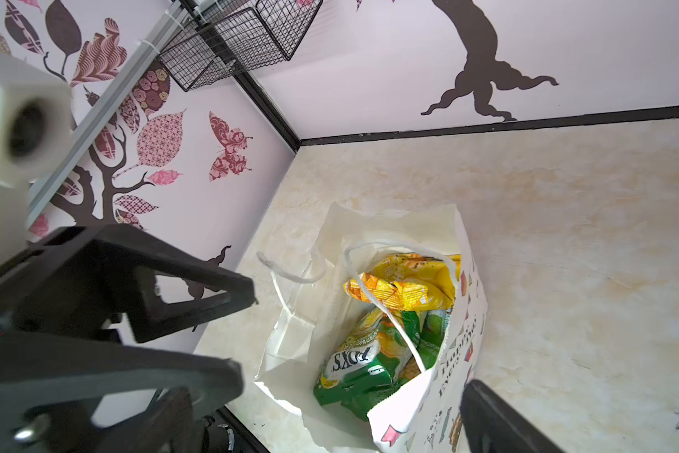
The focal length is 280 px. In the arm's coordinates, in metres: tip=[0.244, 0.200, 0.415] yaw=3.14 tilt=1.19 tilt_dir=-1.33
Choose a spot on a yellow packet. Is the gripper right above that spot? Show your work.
Yellow packet: pixel (407, 280)
Going straight down, the gripper lands at: (478, 446)
Gap right in the image ≈ -0.009 m
Gap up in the image ≈ 0.149 m
Image right, in the arm's axes = (cos(yaw), sin(yaw)) = (cos(3.14), sin(3.14)) = (-1.000, 0.002)
Image up, in the arm's axes = (-sin(yaw), cos(yaw)) = (-0.002, -1.000)
Move = gap right * image right + gap up * image up = -0.009 * (-1.000, 0.002) + 0.149 * (-0.002, -1.000) = (0.009, -0.149) m
New position = tip + move = (0.244, 0.200) + (0.009, -0.149) = (0.253, 0.051) m
Distance to move = sqrt(0.009^2 + (-0.149)^2) = 0.149 m
Lined up (within 0.02 m)? 0.149 >= 0.02, so no
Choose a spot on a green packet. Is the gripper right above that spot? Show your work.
Green packet: pixel (366, 365)
Going straight down, the gripper lands at: (478, 446)
Gap right in the image ≈ -0.073 m
Gap up in the image ≈ 0.066 m
Image right, in the arm's axes = (cos(yaw), sin(yaw)) = (cos(3.14), sin(3.14)) = (-1.000, 0.002)
Image up, in the arm's axes = (-sin(yaw), cos(yaw)) = (-0.002, -1.000)
Move = gap right * image right + gap up * image up = -0.073 * (-1.000, 0.002) + 0.066 * (-0.002, -1.000) = (0.073, -0.066) m
New position = tip + move = (0.244, 0.200) + (0.073, -0.066) = (0.317, 0.134) m
Distance to move = sqrt(0.073^2 + (-0.066)^2) = 0.098 m
Lined up (within 0.02 m)? 0.098 >= 0.02, so no
